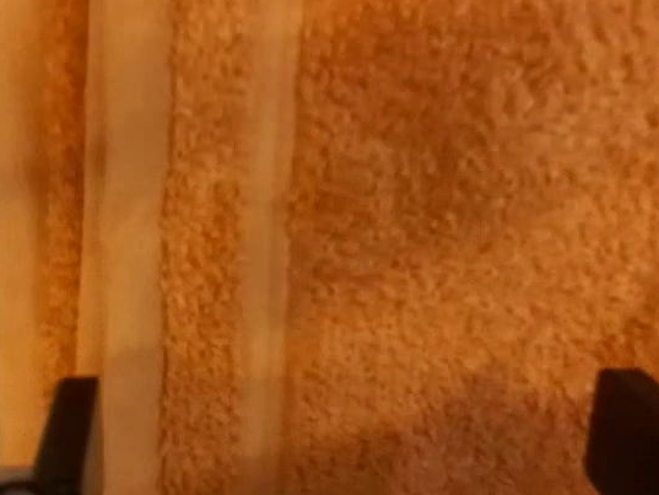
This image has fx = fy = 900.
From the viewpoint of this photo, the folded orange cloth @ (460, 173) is 184mm away.
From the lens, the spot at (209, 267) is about 184mm away.
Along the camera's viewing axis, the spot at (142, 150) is 177mm out.
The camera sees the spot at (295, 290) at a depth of 188mm.
